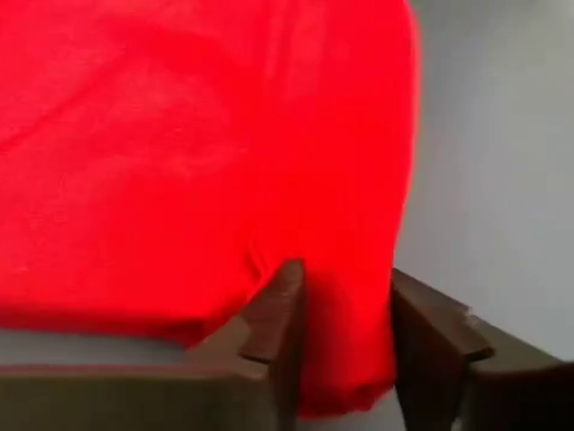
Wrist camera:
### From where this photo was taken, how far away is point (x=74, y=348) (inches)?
4.5 in

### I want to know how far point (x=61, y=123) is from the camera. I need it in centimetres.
13.6 cm

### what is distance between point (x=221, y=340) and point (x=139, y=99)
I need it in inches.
4.4 in

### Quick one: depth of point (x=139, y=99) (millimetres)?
145 mm

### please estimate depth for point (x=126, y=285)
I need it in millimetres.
120 mm

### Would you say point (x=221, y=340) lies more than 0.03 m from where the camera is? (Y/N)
Y

